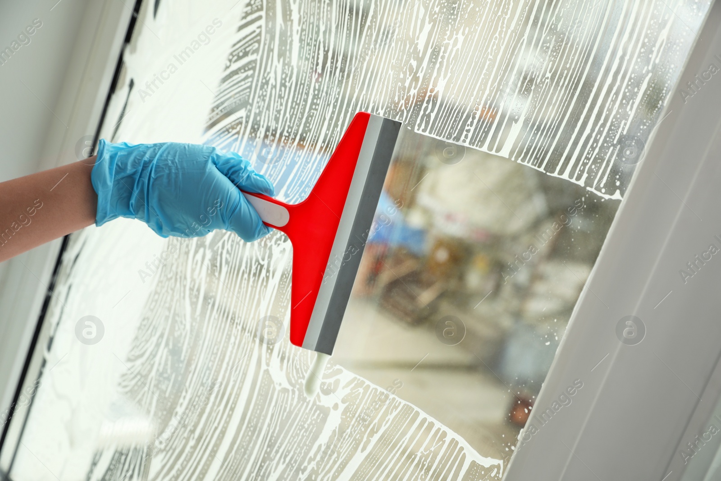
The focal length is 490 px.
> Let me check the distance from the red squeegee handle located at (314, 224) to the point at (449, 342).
175mm.
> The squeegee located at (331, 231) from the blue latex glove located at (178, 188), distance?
163mm.
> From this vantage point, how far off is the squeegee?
456mm.
